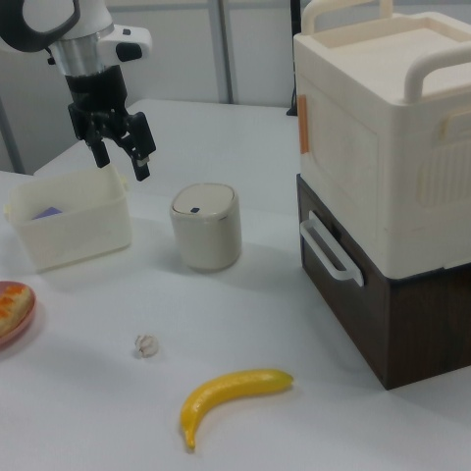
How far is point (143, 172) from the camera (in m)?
0.858
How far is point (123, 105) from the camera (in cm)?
82.1
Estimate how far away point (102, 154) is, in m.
0.920
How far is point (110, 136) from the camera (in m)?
0.854
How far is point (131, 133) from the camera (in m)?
0.812
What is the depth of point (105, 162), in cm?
92.9
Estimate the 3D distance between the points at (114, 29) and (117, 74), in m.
0.056
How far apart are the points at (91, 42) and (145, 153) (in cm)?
16.2
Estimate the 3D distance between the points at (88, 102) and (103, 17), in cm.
11.2
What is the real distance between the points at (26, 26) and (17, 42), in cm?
2.3
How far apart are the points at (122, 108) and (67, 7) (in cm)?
16.4
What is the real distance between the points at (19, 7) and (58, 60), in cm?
12.7
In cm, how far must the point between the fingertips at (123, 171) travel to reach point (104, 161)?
4.4
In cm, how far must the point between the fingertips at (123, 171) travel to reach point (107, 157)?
4.5
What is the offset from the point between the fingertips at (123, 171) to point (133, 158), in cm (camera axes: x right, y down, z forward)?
2.4, -1.1, -6.1
